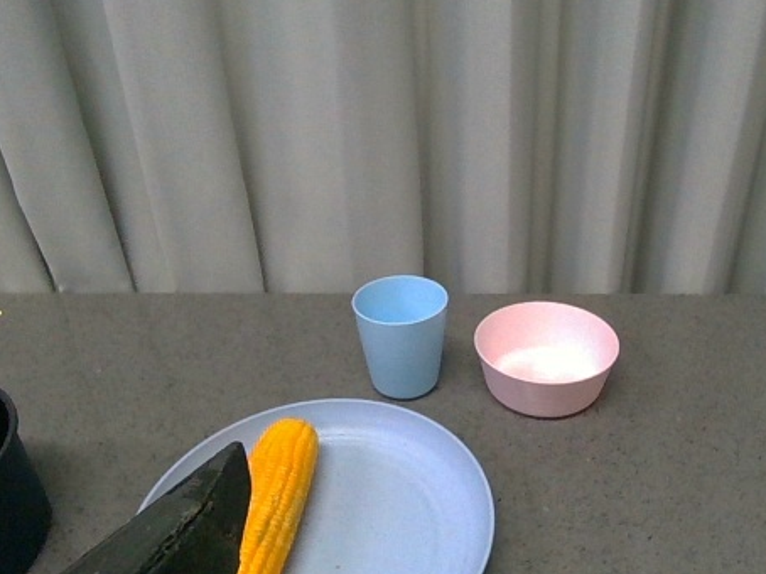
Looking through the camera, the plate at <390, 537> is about 431 mm away.
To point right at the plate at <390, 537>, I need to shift 52 mm left and 273 mm down.
